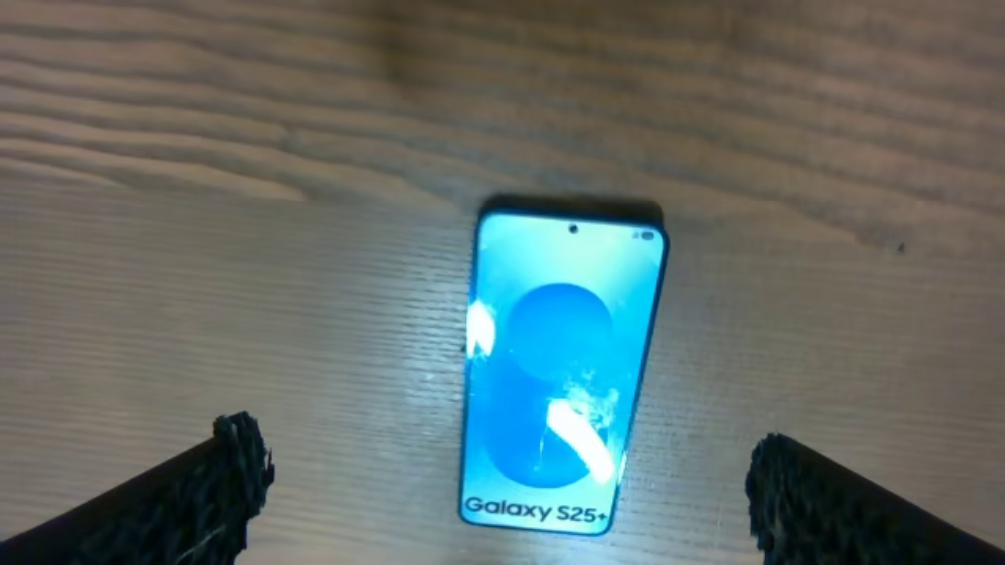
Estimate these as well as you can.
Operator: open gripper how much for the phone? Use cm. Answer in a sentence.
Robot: I'd put it at 7.6 cm.
